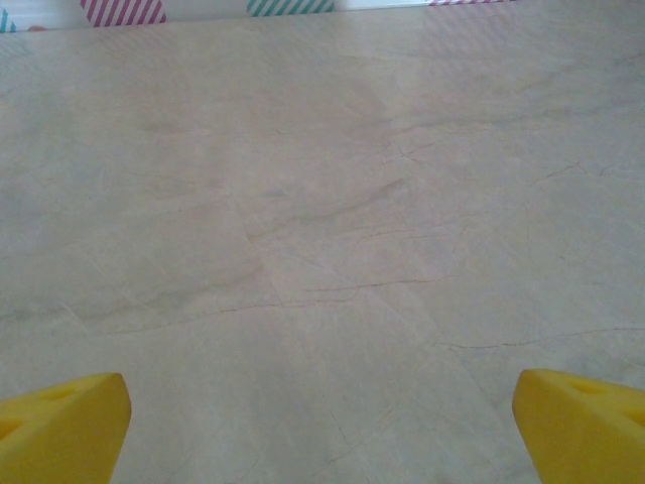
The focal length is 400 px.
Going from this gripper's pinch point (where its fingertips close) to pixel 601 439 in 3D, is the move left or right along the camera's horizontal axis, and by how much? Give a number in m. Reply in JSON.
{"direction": "right", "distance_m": 0.047}

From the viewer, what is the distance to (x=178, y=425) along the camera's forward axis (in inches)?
6.12

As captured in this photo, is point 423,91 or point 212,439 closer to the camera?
point 212,439

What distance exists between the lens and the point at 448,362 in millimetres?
162

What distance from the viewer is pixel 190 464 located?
0.146 m

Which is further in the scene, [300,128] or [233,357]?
[300,128]

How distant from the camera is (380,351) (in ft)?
0.550

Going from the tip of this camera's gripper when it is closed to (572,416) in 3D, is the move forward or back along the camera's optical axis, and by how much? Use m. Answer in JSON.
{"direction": "back", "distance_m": 0.019}

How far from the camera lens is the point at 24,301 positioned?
200 mm

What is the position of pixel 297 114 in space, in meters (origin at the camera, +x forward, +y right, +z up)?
(0.282, -0.014, 0.092)

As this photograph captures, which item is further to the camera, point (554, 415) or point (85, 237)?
point (85, 237)

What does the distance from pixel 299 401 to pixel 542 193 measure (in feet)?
0.554

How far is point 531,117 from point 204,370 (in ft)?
0.818

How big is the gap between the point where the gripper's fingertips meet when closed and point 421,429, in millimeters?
74

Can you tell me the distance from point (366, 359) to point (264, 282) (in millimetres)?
62

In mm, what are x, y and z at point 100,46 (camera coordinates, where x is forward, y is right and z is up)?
(384, -213, 193)

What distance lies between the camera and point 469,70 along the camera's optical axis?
0.300 m

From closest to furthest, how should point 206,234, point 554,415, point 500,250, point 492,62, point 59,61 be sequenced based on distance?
point 554,415 → point 500,250 → point 206,234 → point 492,62 → point 59,61

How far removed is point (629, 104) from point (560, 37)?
0.098m

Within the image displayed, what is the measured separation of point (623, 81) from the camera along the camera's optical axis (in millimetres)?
274

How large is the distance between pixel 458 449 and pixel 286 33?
0.358 m

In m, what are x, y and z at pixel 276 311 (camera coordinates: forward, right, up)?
(0.184, -0.019, -0.031)

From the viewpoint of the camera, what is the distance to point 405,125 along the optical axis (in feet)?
0.865

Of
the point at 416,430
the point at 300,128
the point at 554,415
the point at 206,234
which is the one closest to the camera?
the point at 554,415

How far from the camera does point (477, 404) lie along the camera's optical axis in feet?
0.495

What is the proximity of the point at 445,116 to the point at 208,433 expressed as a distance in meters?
0.234

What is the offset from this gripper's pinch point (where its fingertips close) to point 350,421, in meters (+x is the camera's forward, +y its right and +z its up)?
(0.058, 0.011, -0.033)
